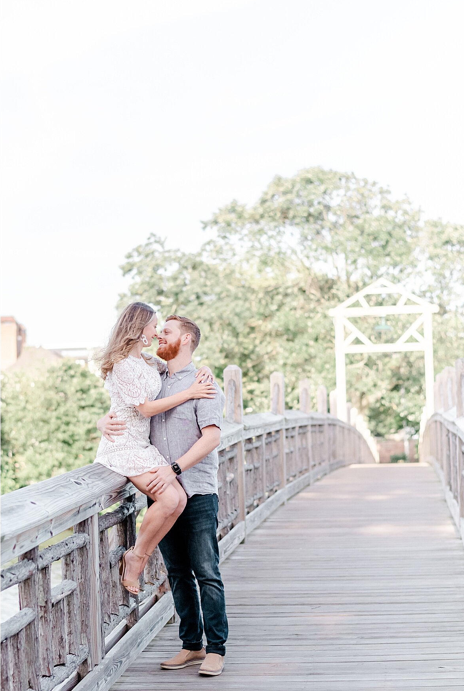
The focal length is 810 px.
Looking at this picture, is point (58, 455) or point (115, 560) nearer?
point (115, 560)

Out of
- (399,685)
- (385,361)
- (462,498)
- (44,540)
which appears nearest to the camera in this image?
(44,540)

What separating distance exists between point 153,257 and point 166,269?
21.6 inches

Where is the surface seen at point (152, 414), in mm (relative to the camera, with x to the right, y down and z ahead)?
(-337, 295, 3460)

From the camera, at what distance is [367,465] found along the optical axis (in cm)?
1552

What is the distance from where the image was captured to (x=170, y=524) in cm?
347

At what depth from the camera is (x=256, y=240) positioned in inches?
1048

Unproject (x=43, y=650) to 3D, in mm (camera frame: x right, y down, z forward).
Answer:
(-658, 1067, 2840)

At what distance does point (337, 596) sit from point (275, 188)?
2310cm

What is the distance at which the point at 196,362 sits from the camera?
23.7 metres

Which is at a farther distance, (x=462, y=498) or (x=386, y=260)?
(x=386, y=260)

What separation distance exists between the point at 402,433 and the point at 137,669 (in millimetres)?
40426

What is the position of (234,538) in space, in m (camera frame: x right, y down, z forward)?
(0.02, 1.55, 6.52)

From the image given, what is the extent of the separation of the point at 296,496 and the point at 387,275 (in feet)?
56.4

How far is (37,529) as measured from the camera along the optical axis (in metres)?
2.73

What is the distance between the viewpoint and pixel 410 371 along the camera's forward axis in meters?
25.1

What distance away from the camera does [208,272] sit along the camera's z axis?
81.0 ft

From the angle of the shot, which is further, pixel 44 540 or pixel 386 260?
pixel 386 260

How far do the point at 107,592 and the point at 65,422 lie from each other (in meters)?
24.6

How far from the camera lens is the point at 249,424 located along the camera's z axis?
7105mm

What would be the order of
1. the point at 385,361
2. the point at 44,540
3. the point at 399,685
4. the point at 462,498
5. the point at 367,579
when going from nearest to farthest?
the point at 44,540
the point at 399,685
the point at 367,579
the point at 462,498
the point at 385,361

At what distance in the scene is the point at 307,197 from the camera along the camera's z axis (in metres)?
26.8

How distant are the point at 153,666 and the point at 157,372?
1359 mm
